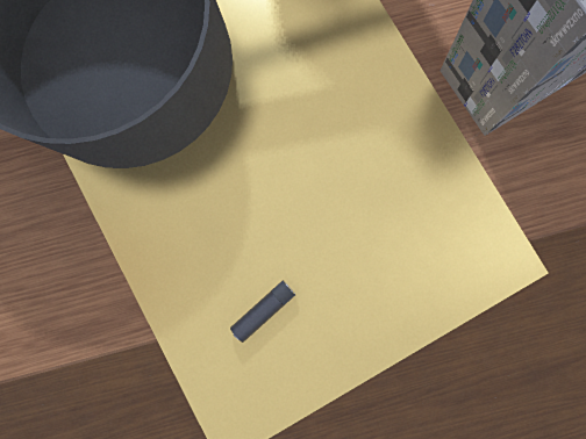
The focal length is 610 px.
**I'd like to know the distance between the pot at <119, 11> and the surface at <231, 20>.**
8.7cm.

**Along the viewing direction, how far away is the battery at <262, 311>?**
43.6cm.

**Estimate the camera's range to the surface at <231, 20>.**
47.4cm.

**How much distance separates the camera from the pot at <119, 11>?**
47.8cm.

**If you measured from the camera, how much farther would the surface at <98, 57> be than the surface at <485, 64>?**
10.2cm.

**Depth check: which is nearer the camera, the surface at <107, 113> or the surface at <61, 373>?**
The surface at <107, 113>.

